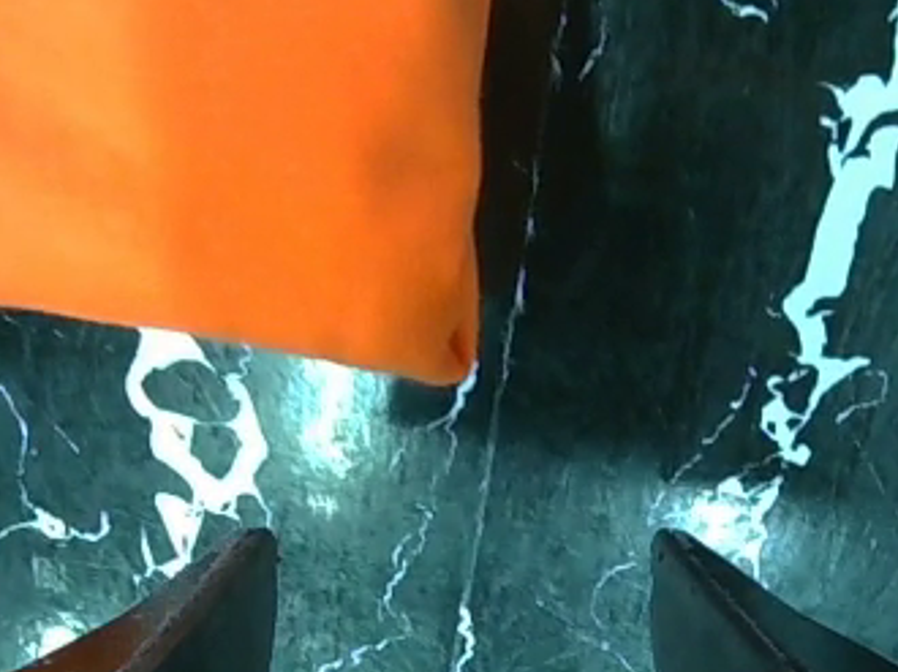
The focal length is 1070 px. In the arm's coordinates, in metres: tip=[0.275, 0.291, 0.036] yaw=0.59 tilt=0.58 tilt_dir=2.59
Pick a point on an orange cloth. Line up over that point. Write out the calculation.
Orange cloth: at (104, 39)
Going straight down, the gripper lands at: (498, 487)
Error right in the image ≈ -0.040 m
Error up in the image ≈ 0.069 m
Image right, in the arm's axes = (cos(yaw), sin(yaw)) = (cos(0.59), sin(0.59)) = (0.831, 0.556)
Image up, in the arm's axes = (-sin(yaw), cos(yaw)) = (-0.556, 0.831)
Move = error right × image right + error up × image up = -0.040 × (0.831, 0.556) + 0.069 × (-0.556, 0.831) = (-0.072, 0.035) m
Goal = tip + move = (0.275, 0.291) + (-0.072, 0.035) = (0.203, 0.326) m
Distance to move = √((-0.072)² + 0.035²) = 0.080 m
Already lined up (within 0.02 m)? 0.080 ≥ 0.02, so no
